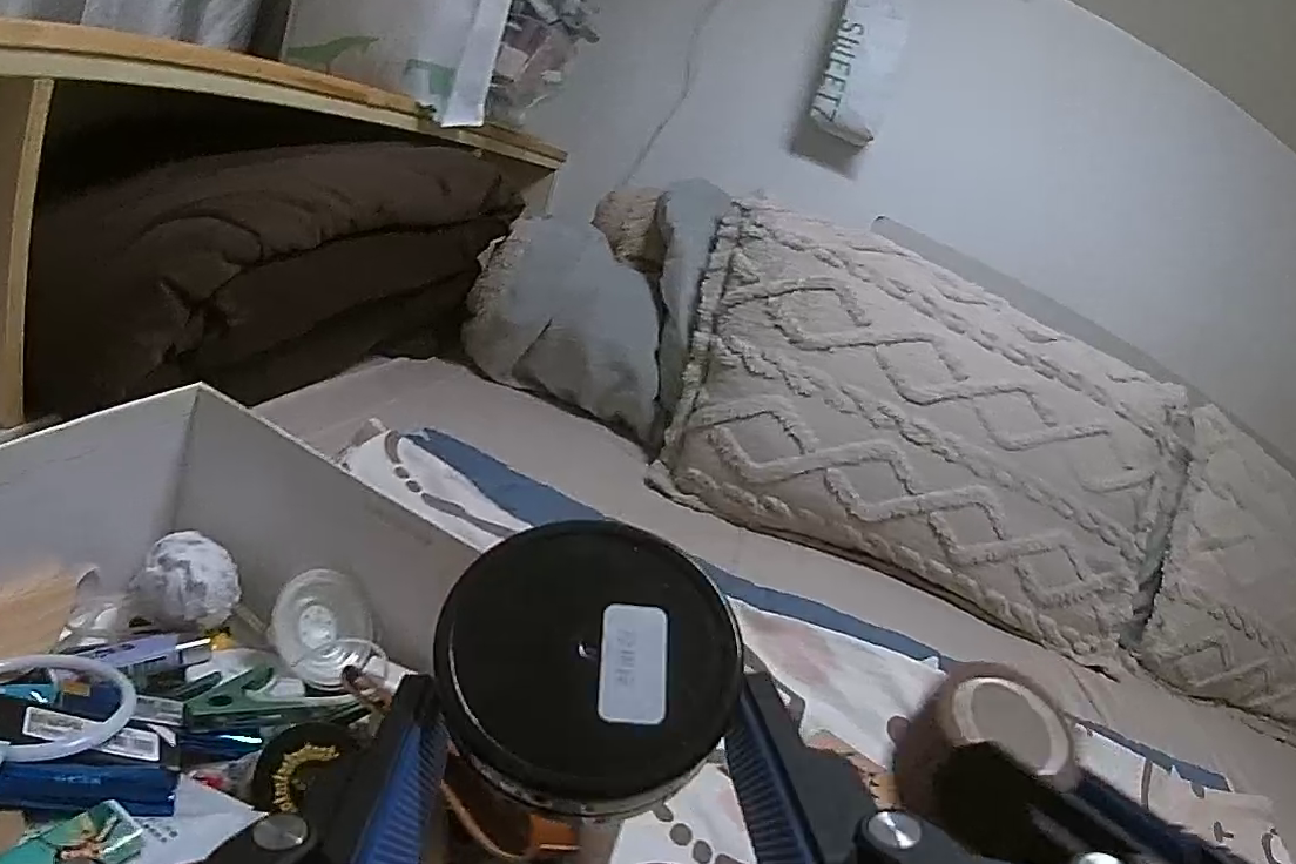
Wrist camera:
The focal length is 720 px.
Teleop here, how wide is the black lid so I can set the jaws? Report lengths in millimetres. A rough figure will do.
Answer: 47 millimetres
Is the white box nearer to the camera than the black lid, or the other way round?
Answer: the black lid
